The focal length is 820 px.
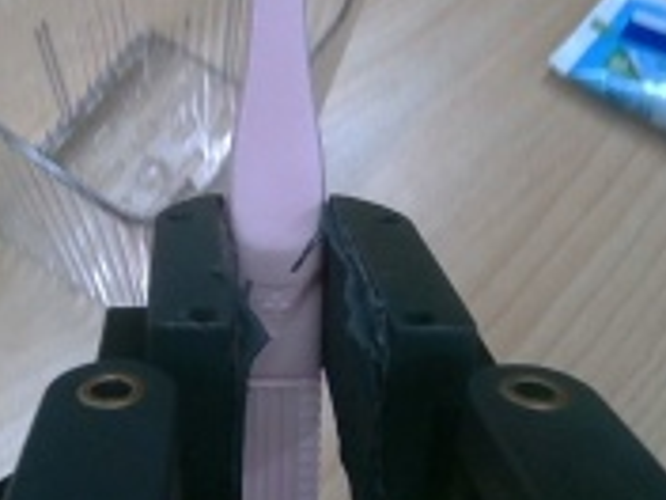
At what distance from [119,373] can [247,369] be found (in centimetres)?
2.4

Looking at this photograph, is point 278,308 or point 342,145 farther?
point 342,145

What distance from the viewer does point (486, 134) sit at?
31.7cm

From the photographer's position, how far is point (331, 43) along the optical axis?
0.224 metres

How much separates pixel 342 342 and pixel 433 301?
0.014 meters

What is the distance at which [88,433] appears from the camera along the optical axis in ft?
0.222

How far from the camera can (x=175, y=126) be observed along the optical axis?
0.977 ft

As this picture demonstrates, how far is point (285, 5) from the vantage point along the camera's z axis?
0.099 metres

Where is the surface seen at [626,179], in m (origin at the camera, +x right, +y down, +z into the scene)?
(0.106, -0.025, 0.319)

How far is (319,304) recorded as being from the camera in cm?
10.1

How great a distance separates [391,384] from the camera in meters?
0.080

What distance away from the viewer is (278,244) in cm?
9.8

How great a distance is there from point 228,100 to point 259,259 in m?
0.217

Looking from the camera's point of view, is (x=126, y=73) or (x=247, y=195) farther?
(x=126, y=73)

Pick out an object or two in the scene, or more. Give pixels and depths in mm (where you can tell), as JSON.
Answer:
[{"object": "pink toothbrush", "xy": [278, 111], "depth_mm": 99}, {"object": "clear cup", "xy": [85, 54]}]

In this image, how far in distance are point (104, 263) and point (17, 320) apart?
2.74 inches

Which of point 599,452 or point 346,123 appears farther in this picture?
point 346,123

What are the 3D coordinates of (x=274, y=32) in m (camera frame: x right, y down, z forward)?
(-0.007, -0.026, 0.098)
